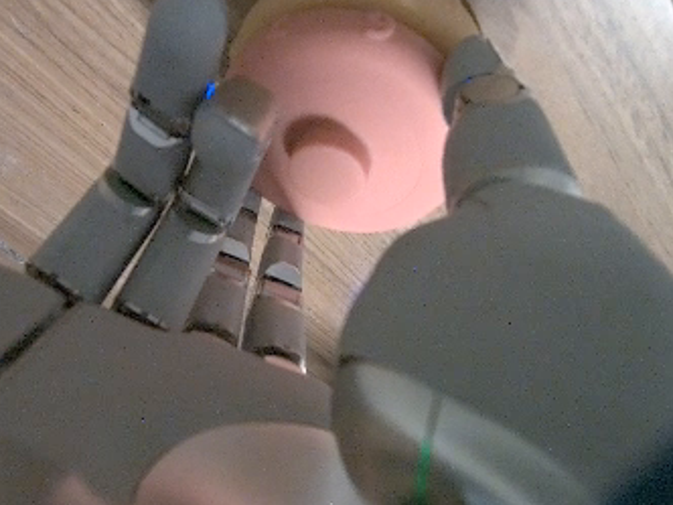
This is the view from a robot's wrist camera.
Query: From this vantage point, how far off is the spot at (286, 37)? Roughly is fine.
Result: 12 centimetres
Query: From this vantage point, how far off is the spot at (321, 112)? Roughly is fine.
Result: 13 centimetres
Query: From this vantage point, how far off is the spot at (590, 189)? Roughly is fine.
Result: 19 centimetres
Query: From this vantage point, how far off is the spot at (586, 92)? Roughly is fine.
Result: 16 centimetres
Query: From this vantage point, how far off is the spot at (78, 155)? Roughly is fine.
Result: 24 centimetres
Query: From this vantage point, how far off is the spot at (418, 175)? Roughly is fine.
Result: 14 centimetres
